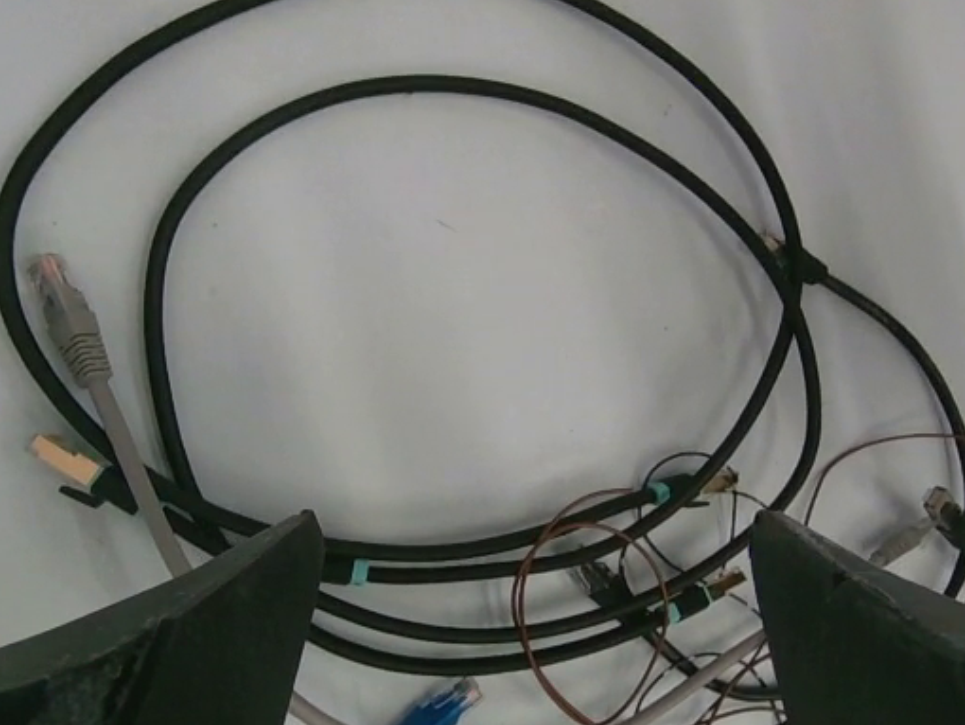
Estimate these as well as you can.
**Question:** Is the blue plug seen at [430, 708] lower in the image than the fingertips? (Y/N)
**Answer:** Y

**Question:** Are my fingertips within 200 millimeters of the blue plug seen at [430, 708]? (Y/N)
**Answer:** Y

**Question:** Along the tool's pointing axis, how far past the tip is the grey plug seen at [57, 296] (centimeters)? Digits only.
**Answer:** 10.4

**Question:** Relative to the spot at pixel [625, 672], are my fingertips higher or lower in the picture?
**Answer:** higher

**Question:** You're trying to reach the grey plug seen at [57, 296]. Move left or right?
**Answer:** left

